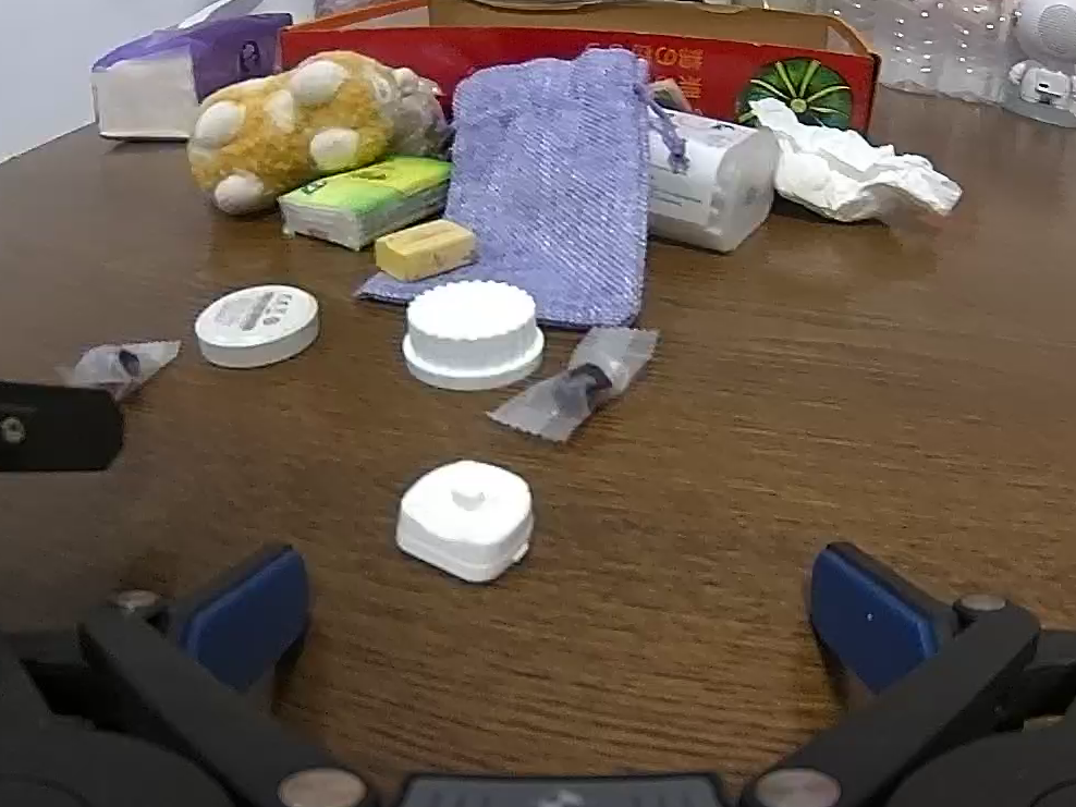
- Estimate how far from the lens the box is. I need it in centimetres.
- 39.4 cm.
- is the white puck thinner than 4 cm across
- Yes.
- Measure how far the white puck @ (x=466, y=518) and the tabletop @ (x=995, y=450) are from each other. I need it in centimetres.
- 14.6 cm.
